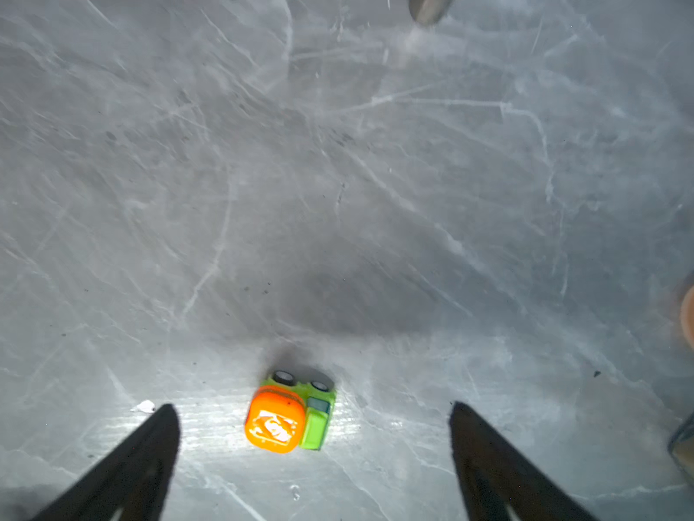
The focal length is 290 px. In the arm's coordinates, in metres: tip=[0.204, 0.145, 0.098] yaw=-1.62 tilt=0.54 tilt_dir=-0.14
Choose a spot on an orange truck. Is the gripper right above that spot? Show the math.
Orange truck: at (289, 421)
Where the gripper would land: (307, 351)
Error right in the picture: about -0.010 m
Error up in the picture: about -0.025 m
Picture right, in the arm's axes = (cos(yaw), sin(yaw)) = (cos(-1.62), sin(-1.62)) = (-0.049, -0.999)
Picture up, in the arm's axes = (-sin(yaw), cos(yaw)) = (0.999, -0.049)
Move = error right * picture right + error up * picture up = -0.010 * (-0.049, -0.999) + (-0.025) * (0.999, -0.049) = (-0.024, 0.011) m
New position = tip + move = (0.204, 0.145) + (-0.024, 0.011) = (0.180, 0.156) m
Distance to move = sqrt((-0.024)^2 + 0.011^2) = 0.026 m
Lined up (within 0.02 m)? 0.026 >= 0.02, so no
